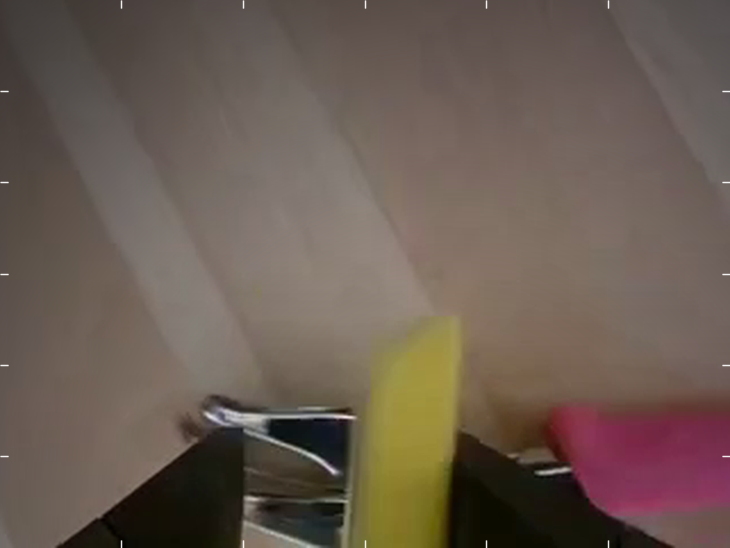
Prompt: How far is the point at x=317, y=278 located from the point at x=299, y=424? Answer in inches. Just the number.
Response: 1

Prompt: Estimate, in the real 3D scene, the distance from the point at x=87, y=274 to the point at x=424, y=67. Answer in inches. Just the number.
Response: 3

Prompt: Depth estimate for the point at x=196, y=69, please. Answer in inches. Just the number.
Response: 5

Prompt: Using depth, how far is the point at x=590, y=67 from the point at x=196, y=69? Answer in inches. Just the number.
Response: 3

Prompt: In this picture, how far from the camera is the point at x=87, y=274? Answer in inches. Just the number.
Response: 5

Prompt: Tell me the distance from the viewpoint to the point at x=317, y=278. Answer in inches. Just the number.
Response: 5

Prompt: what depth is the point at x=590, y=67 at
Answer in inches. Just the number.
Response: 5

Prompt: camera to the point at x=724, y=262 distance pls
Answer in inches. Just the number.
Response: 5

